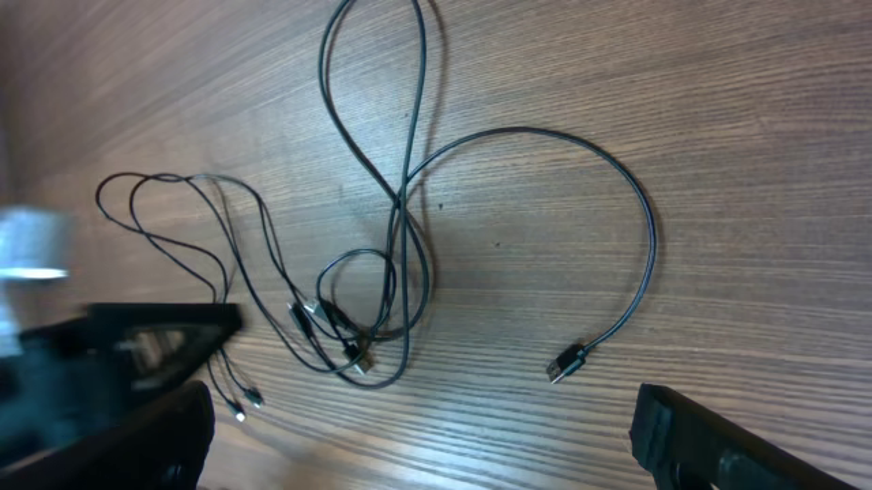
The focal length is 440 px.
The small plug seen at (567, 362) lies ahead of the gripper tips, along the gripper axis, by 171 millimeters.
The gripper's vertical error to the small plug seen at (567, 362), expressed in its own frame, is 130 millimeters down.
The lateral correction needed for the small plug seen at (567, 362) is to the right.
